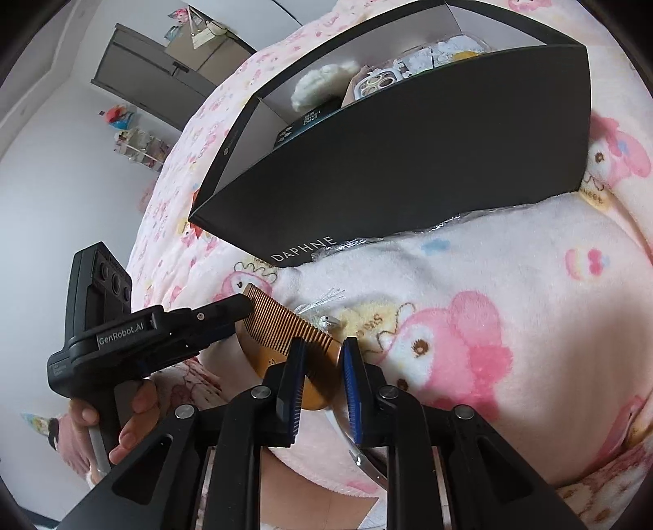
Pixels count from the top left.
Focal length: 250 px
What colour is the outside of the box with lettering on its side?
black
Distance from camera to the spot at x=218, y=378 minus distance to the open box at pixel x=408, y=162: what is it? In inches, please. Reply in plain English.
The spot at x=218, y=378 is 3.6 inches farther back.
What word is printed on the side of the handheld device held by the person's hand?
Phereabot
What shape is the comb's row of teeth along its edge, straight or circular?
straight
